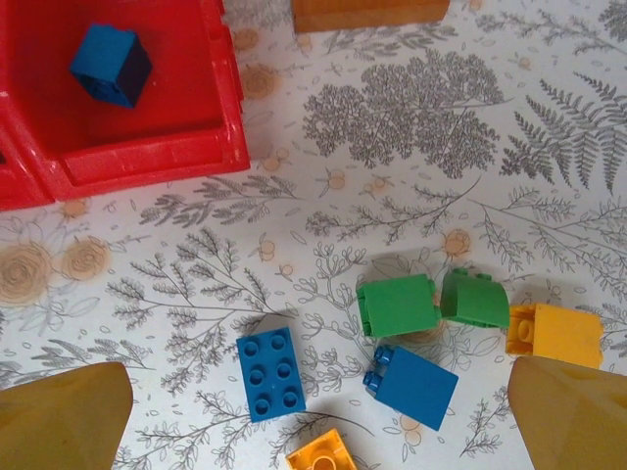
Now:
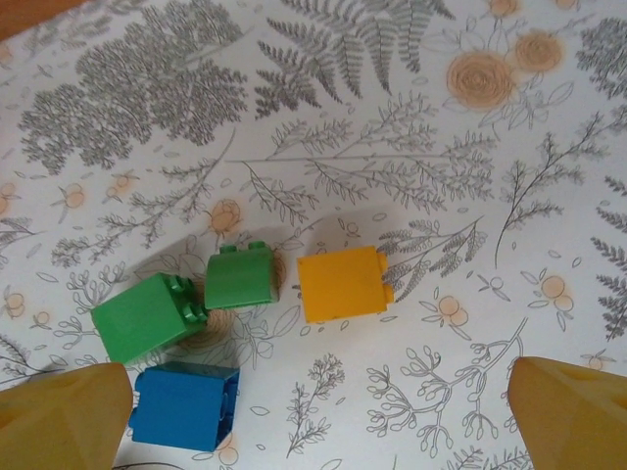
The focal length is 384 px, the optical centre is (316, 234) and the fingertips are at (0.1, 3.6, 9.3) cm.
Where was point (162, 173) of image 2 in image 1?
[413, 189]
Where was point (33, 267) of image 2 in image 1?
[289, 225]
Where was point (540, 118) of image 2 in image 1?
out of view
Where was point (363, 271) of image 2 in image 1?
[587, 332]
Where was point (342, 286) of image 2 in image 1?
[568, 338]
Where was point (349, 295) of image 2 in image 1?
[572, 347]
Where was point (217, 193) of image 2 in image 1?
[455, 222]
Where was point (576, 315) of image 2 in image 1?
out of view
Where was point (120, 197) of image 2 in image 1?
[375, 195]
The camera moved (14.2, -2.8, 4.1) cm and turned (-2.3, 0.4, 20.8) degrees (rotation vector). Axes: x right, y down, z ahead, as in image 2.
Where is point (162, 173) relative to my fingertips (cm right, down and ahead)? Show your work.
In image 1: (413, 189)
Lens distortion: small
With the camera's turn undone = (413, 189) rotated by (2.3, -0.4, -20.8) degrees = (386, 142)
Shift in x = 386 - 162 = 224 px
Pixels from centre = 386 - 316 = 70 px
Depth = (focal length * move right - pixels from centre * move ahead) / shift = (384 * 14.2 - 70 * 4.1) / 224 = (5452.8 - 287) / 224 = 5165.8 / 224 = 23.1 cm
Right of the camera = (x - centre x) * depth / focal length = (162 - 316) * 23.1 / 384 = -9.3 cm
Down from the camera = (y - centre y) * depth / focal length = (173 - 234) * 23.1 / 384 = -3.7 cm
Offset = (right, down, depth) - fingertips = (-9.3, -3.7, 23.1) - (0.1, 3.6, 9.3) = (-9.4, -7.3, 13.8) cm
Between the fingers? no
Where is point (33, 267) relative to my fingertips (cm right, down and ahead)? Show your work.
In image 1: (289, 225)
Lens distortion: small
With the camera's turn undone = (289, 225) rotated by (2.3, -0.4, -20.8) degrees = (282, 221)
Shift in x = 282 - 33 = 249 px
Pixels from centre = 282 - 316 = -34 px
Depth = (focal length * move right - pixels from centre * move ahead) / shift = (384 * 14.2 - (-34) * 4.1) / 249 = (5452.8 - (-139.4)) / 249 = 5592.2 / 249 = 22.5 cm
Right of the camera: about -16.8 cm
Down from the camera: about 2.0 cm
Offset = (right, down, depth) - fingertips = (-16.8, 2.0, 22.5) - (0.1, 3.6, 9.3) = (-16.9, -1.6, 13.2) cm
Between the fingers? no
